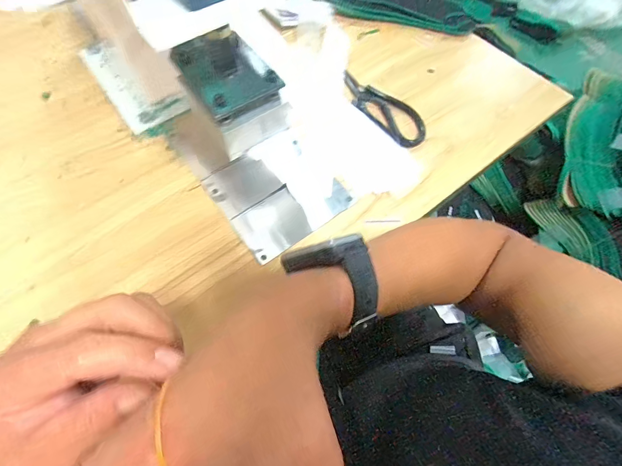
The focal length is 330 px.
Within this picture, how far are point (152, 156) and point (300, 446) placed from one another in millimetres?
434

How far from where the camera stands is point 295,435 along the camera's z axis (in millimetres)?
113

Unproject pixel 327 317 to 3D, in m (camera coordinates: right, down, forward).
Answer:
(0.008, 0.041, 0.161)

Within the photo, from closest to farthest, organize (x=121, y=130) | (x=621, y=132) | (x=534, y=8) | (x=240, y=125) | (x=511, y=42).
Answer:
(x=240, y=125), (x=121, y=130), (x=621, y=132), (x=511, y=42), (x=534, y=8)

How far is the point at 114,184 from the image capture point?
0.429 m

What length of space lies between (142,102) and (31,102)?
6.29 inches

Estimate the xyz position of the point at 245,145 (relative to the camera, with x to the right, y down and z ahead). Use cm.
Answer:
(-7.1, -9.5, 35.7)

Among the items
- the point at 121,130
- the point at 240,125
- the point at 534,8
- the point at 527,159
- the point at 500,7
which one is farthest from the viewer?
the point at 534,8

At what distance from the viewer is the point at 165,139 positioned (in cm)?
45.4

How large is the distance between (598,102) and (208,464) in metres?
0.994

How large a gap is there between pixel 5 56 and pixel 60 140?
216 mm

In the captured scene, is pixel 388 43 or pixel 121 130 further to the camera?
pixel 388 43

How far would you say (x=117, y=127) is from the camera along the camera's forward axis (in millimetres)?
459

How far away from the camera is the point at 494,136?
1.532 ft

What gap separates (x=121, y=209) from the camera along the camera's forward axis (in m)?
0.414

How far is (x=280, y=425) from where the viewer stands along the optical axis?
115 millimetres

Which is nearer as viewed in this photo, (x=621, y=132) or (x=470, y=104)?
(x=470, y=104)

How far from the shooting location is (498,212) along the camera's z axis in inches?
36.30

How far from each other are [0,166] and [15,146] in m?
0.034

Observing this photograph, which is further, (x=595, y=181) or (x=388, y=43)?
(x=595, y=181)

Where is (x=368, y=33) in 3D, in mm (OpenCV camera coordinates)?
(97, -342, 563)

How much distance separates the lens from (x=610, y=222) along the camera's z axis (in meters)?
0.717

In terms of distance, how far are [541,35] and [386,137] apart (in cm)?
161.6
